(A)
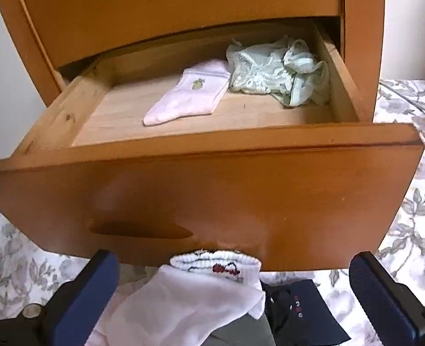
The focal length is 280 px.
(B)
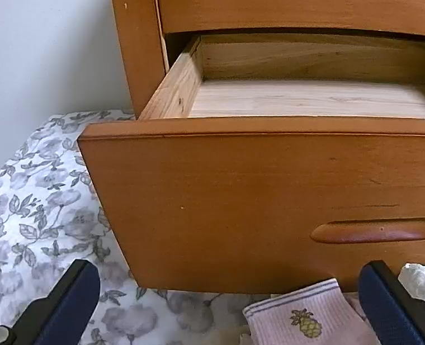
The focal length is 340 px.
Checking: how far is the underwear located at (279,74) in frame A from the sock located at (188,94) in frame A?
~11.6 centimetres.
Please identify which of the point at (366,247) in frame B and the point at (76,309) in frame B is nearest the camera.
The point at (76,309) in frame B.
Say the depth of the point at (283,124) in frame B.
~17.5 centimetres.
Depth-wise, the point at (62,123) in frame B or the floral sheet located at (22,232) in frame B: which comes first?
The floral sheet located at (22,232) in frame B.
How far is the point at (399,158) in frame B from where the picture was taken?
~17.0 centimetres.
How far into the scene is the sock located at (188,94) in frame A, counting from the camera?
~34.2 centimetres.
